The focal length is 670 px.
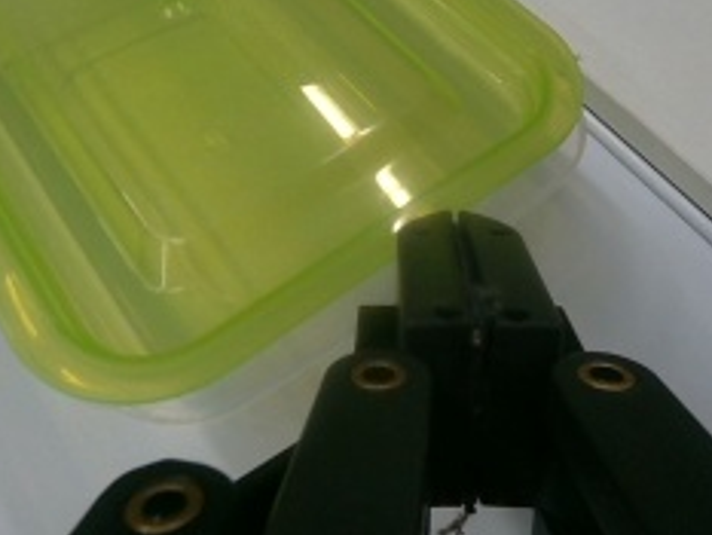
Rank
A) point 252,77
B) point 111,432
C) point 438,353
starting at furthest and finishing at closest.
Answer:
point 252,77 > point 111,432 > point 438,353

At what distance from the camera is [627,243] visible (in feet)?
0.54

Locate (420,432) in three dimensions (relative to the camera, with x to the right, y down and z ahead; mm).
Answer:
(6, 15, 63)

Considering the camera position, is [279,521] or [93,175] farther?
[93,175]

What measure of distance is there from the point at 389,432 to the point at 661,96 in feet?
0.47

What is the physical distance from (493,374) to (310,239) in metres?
0.09

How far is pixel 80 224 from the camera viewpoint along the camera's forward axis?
16.7 cm

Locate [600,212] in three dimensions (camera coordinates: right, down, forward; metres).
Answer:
(0.063, -0.014, 0.168)

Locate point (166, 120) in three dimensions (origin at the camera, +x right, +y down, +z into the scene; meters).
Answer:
(-0.052, -0.040, 0.183)

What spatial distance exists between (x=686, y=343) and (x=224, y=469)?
10.6 cm

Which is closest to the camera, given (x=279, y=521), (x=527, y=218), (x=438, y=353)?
(x=279, y=521)

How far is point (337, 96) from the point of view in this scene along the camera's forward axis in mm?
187

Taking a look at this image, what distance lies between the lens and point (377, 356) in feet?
0.25

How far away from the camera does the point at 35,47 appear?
197 millimetres

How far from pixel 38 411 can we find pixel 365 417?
106mm

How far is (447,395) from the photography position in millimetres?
78

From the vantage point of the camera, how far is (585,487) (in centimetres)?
6.3

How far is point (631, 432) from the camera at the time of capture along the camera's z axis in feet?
0.20

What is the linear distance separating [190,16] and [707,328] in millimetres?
169

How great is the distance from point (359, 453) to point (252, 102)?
0.470ft

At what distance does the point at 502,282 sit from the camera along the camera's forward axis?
85 mm

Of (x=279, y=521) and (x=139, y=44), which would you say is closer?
(x=279, y=521)
